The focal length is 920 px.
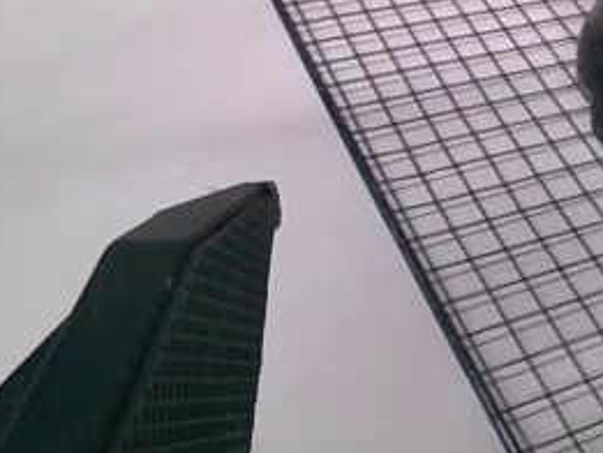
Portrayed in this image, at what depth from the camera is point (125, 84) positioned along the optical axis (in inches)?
13.20

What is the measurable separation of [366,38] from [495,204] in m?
0.094

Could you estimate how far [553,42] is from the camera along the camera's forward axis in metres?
0.349

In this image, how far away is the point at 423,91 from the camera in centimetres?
33.1

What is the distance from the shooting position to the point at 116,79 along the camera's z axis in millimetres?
337

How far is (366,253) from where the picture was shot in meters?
0.284

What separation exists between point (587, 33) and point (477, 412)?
0.131 m

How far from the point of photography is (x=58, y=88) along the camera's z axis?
0.334 meters

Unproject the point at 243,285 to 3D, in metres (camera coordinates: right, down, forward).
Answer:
(-0.005, 0.006, 0.093)

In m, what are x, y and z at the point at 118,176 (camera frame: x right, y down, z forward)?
(-0.057, -0.017, 0.307)

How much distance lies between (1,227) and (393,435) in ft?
0.445

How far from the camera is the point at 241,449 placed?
9.0cm

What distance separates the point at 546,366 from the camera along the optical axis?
256 millimetres

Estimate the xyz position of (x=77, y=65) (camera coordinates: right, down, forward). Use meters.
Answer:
(-0.079, -0.058, 0.342)

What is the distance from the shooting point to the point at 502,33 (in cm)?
35.2

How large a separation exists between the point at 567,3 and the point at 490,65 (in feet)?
0.185

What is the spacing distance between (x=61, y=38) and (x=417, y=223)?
155mm

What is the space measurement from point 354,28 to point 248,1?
4.5cm
